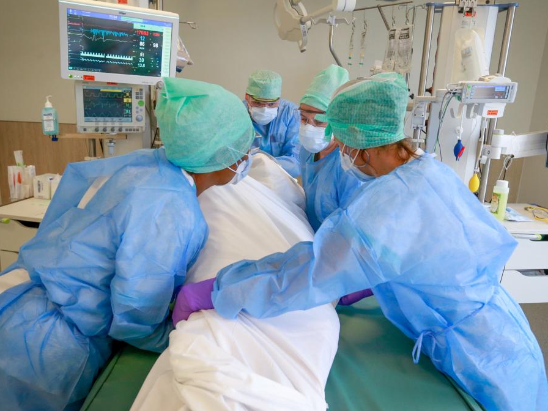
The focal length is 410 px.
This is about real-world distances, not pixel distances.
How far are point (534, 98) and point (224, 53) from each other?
2.69 metres

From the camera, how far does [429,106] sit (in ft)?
6.97

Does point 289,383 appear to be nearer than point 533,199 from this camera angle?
Yes

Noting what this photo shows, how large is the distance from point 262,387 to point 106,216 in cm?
62

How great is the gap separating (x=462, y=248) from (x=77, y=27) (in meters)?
1.88

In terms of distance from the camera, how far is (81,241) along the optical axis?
1.11 meters

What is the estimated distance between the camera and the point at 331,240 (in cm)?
100

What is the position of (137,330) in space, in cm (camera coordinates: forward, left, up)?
(115, 39, -35)

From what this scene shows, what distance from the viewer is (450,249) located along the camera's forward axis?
102 centimetres

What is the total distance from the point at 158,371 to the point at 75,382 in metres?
0.33

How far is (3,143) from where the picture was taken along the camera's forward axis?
345 centimetres

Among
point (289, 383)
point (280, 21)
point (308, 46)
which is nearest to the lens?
point (289, 383)

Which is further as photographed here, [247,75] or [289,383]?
[247,75]

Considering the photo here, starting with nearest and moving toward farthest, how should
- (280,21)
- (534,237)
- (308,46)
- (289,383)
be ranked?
(289,383), (534,237), (280,21), (308,46)

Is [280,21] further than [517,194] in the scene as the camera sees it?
No

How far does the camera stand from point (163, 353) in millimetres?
1026

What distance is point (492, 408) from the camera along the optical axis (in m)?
1.10

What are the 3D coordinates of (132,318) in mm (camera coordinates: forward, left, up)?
(1137, 395, -316)

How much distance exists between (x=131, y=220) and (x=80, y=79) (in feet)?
4.02

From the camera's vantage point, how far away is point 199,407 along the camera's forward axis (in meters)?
0.83

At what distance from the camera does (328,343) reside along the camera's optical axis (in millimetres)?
1088

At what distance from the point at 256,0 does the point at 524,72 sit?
7.69 feet

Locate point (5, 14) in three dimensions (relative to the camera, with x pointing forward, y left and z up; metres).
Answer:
(3.24, 2.16, 1.54)
